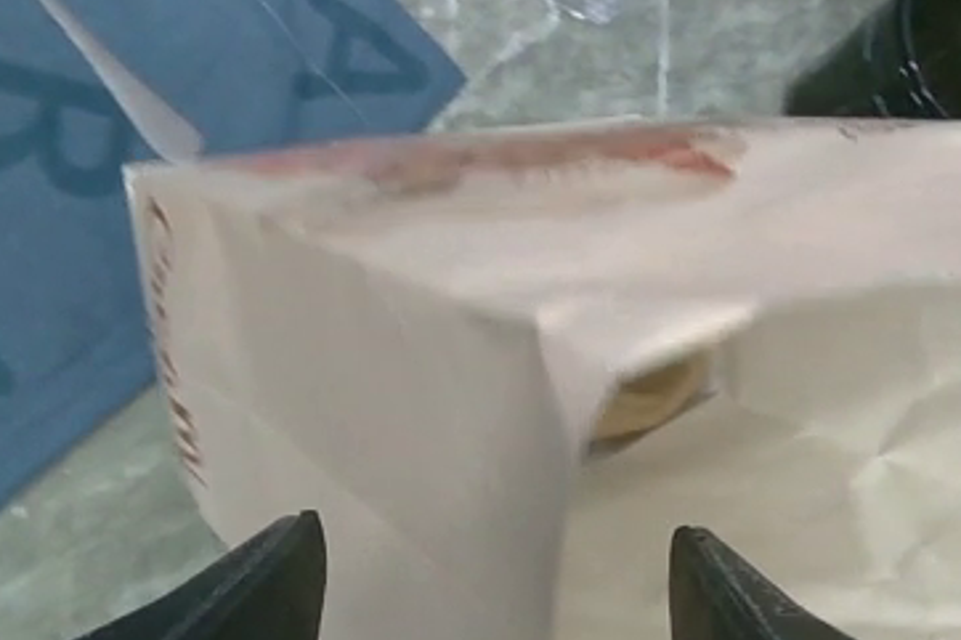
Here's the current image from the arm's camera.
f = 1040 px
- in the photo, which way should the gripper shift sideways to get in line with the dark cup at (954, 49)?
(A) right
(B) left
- (A) right
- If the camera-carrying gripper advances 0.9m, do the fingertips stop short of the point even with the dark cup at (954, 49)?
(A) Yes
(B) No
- (B) No
